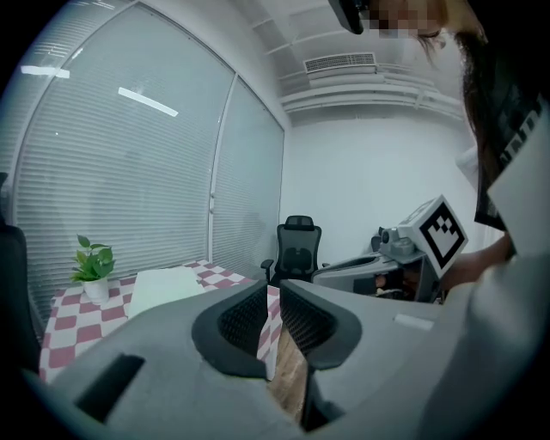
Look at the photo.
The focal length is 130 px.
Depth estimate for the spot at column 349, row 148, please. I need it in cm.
It's 161.7 cm away.
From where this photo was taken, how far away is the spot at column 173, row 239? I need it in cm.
It's 63.5 cm away.
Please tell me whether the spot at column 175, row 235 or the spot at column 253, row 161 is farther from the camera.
The spot at column 253, row 161.
